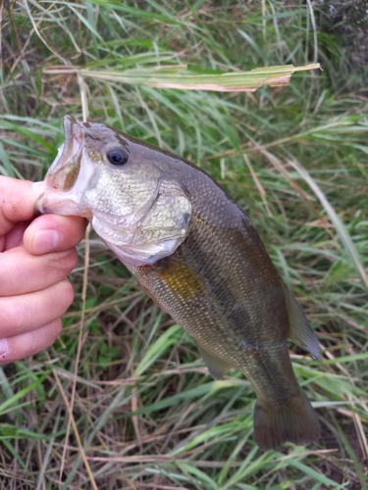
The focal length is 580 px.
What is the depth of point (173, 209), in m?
0.32
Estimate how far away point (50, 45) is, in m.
0.48
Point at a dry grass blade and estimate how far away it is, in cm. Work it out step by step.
Position in the image: (192, 78)
Edge pixels: (43, 71), (318, 69)
Apparent size = √((318 - 43)² + (71 - 69)²) = 275 px
Real size ≈ 17.5 cm
Depth = focal length · real size / apparent size = 580 · 17.5 / 275 = 36.9 cm
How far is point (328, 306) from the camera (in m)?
0.51
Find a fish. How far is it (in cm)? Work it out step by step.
Position in the image: (192, 263)
Edge pixels: (66, 116), (319, 436)
Apparent size = √((319 - 66)² + (436 - 116)²) = 408 px
Real size ≈ 23.5 cm
Depth = focal length · real size / apparent size = 580 · 23.5 / 408 = 33.4 cm
